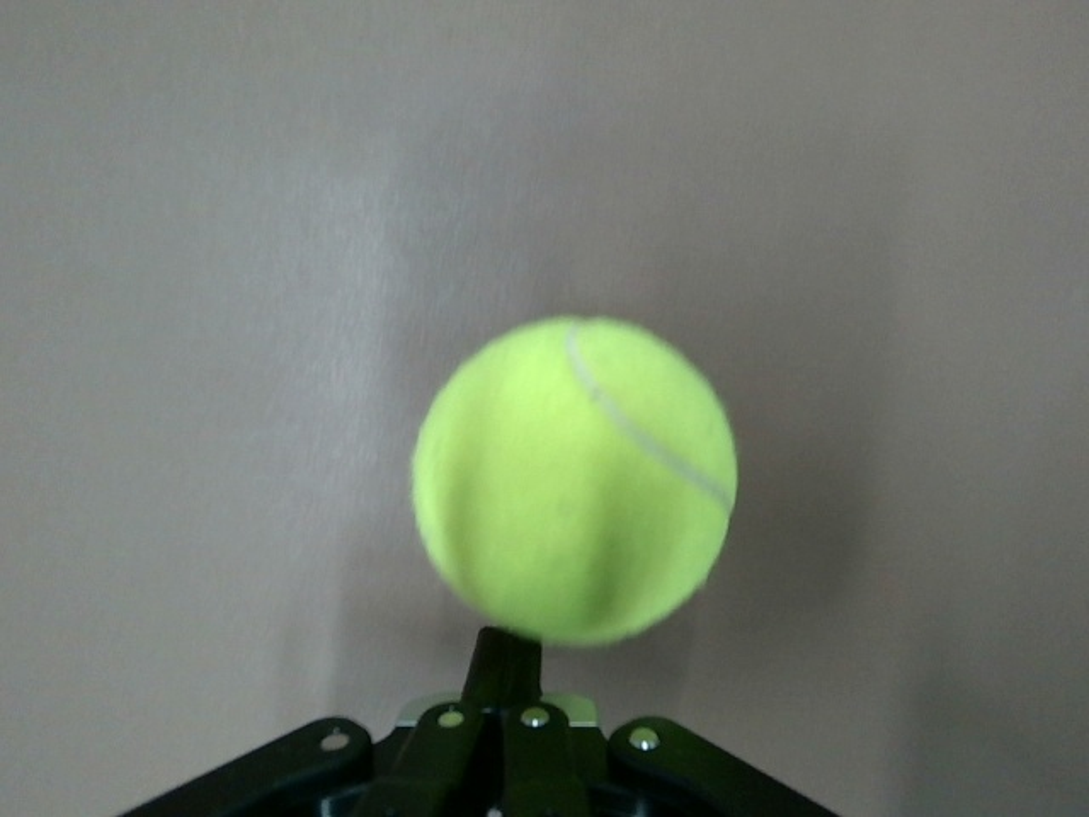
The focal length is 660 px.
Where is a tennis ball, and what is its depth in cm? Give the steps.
Position in the image: (575, 460)
Endpoints: (575, 319), (575, 644)
Apparent size = 644 - 319 = 325 px
True size ≈ 6.3 cm
Depth = focal length * true size / apparent size = 660 * 6.3 / 325 = 12.8 cm
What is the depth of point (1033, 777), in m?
0.18
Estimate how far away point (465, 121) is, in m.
0.16
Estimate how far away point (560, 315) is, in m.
0.16
